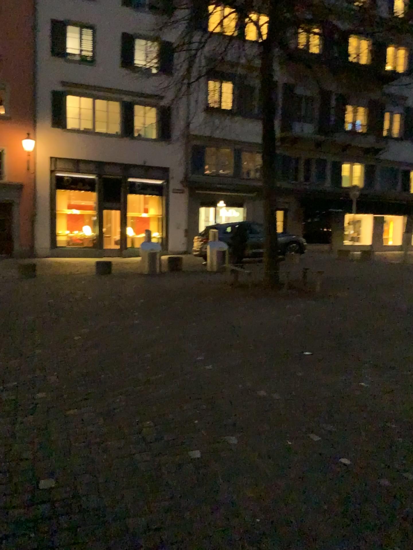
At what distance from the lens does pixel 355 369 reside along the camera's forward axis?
164 inches

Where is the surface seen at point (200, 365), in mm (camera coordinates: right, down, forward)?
(-52, 890, 4207)

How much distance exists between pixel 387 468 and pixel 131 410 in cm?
164

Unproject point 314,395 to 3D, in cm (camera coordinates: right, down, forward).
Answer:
(84, 97, 351)

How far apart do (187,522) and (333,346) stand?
3.28 metres

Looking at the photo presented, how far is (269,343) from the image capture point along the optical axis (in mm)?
4977

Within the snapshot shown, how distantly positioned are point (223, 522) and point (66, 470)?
89 cm

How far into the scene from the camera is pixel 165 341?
4949 mm

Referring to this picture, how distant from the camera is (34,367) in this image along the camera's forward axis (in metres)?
3.99

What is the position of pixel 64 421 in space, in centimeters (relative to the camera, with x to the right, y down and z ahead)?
(-91, 99, 295)

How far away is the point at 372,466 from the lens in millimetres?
2488

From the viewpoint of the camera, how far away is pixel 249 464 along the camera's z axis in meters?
2.49

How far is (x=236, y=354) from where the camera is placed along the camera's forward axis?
15.0 ft

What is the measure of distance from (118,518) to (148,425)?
88 centimetres

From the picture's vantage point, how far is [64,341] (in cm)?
477

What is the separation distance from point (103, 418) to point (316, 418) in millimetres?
1424

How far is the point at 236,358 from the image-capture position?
14.5 feet
